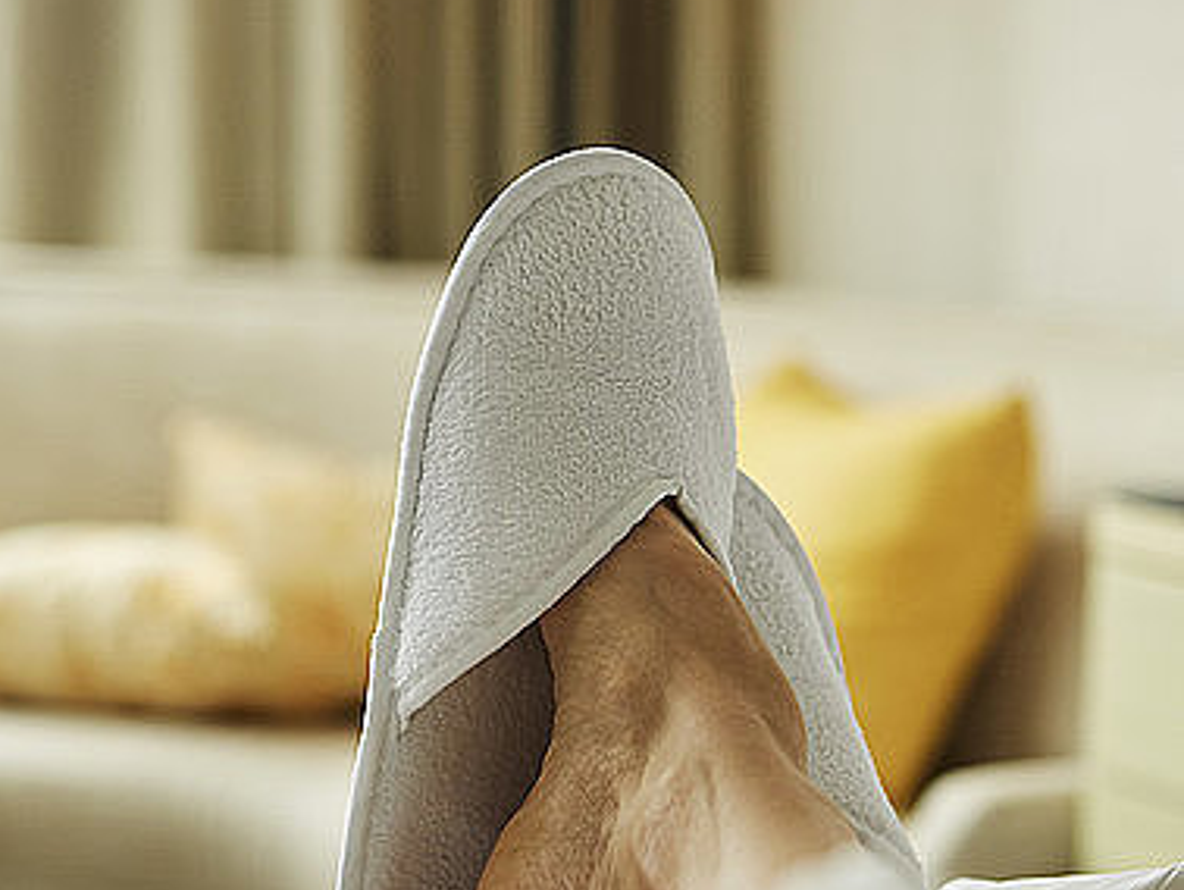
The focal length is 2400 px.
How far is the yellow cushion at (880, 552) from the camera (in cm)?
217.4
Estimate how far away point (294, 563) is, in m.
2.357
